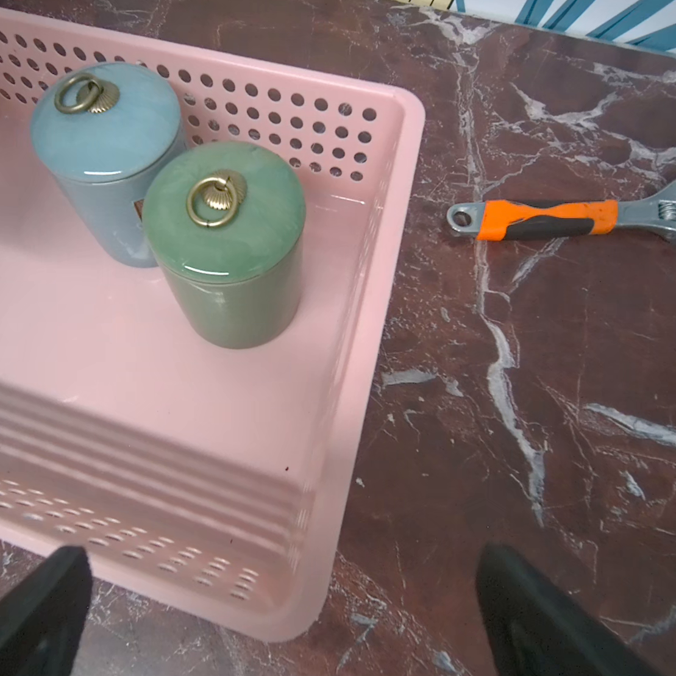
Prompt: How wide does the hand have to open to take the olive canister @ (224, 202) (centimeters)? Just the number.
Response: 7.3

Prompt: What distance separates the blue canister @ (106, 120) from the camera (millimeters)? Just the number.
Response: 210

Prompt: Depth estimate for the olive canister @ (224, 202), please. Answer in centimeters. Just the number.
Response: 18.8

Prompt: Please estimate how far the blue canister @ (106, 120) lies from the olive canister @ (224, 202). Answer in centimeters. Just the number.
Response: 8.1

